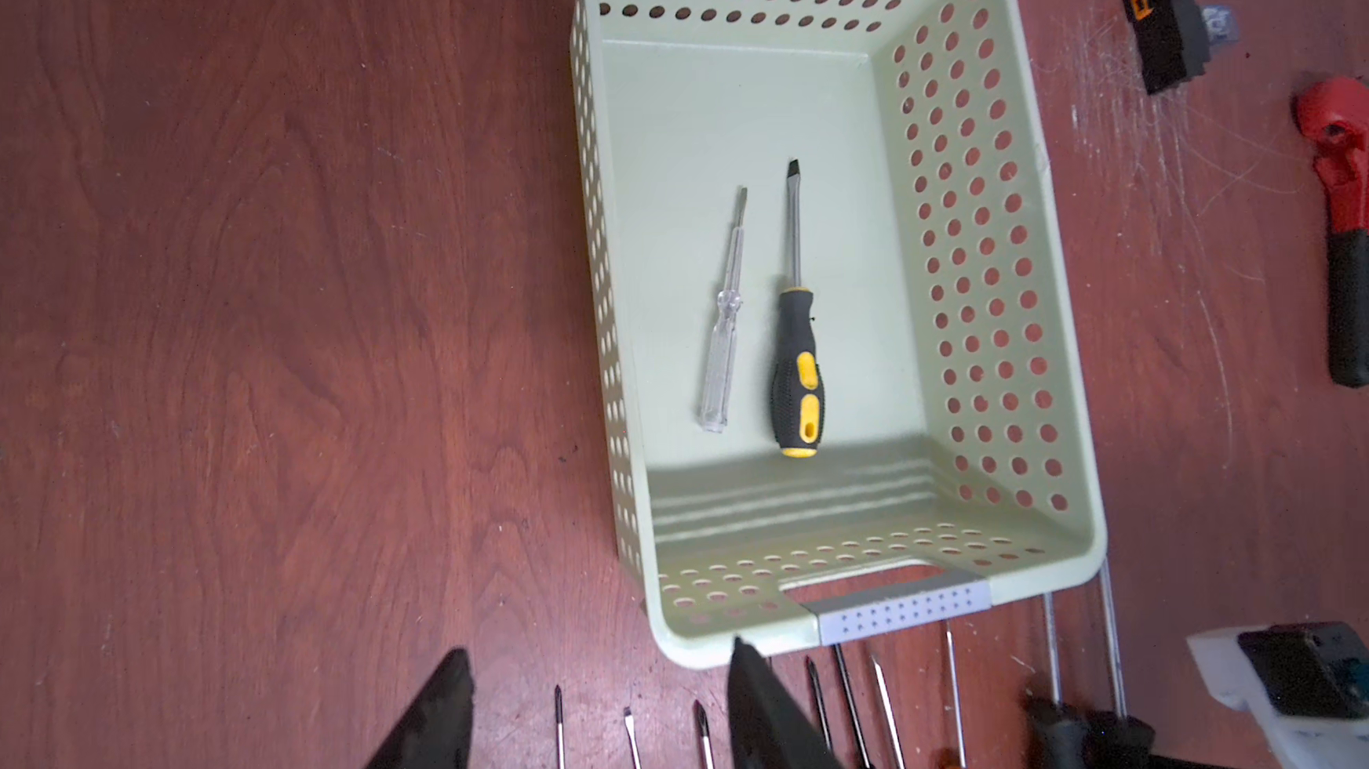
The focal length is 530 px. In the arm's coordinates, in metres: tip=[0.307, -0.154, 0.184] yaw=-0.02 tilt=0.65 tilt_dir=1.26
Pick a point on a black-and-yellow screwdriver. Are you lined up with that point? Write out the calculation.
Black-and-yellow screwdriver: pixel (797, 401)
Going straight down, the gripper lands at: (535, 521)
Error right in the image ≈ 0.131 m
Error up in the image ≈ 0.056 m
Image right, in the arm's axes = (cos(yaw), sin(yaw)) = (cos(-0.02), sin(-0.02)) = (1.000, -0.020)
Image up, in the arm's axes = (-sin(yaw), cos(yaw)) = (0.020, 1.000)
Move = error right × image right + error up × image up = 0.131 × (1.000, -0.020) + 0.056 × (0.020, 1.000) = (0.132, 0.053) m
New position = tip + move = (0.307, -0.154) + (0.132, 0.053) = (0.439, -0.101) m
Distance to move = √(0.132² + 0.053²) = 0.142 m
Lined up (within 0.02 m)? 0.142 ≥ 0.02, so no
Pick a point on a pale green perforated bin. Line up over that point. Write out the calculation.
Pale green perforated bin: pixel (860, 71)
Going straight down, the gripper lands at: (535, 521)
Error right in the image ≈ 0.196 m
Error up in the image ≈ 0.250 m
Image right, in the arm's axes = (cos(yaw), sin(yaw)) = (cos(-0.02), sin(-0.02)) = (1.000, -0.020)
Image up, in the arm's axes = (-sin(yaw), cos(yaw)) = (0.020, 1.000)
Move = error right × image right + error up × image up = 0.196 × (1.000, -0.020) + 0.250 × (0.020, 1.000) = (0.201, 0.246) m
New position = tip + move = (0.307, -0.154) + (0.201, 0.246) = (0.508, 0.092) m
Distance to move = √(0.201² + 0.246²) = 0.318 m
Lined up before moving (within 0.02 m)? 0.318 ≥ 0.02, so no
